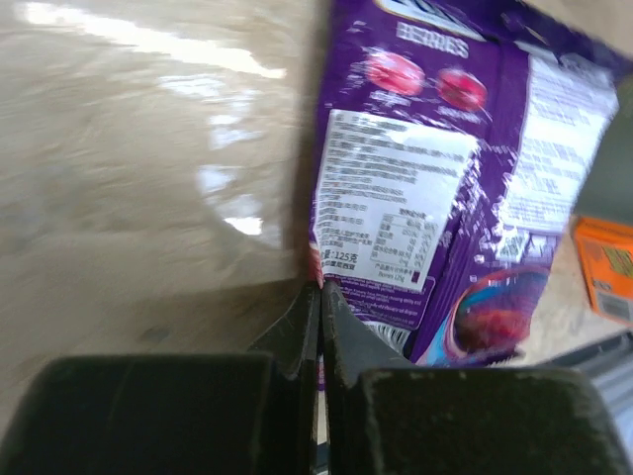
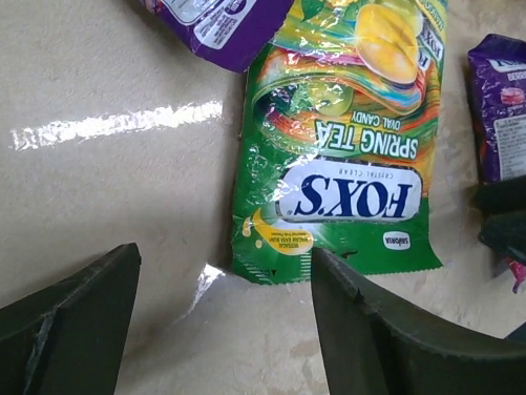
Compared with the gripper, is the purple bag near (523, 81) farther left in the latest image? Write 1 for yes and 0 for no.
0
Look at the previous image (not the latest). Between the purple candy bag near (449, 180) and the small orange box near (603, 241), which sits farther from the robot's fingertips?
the small orange box
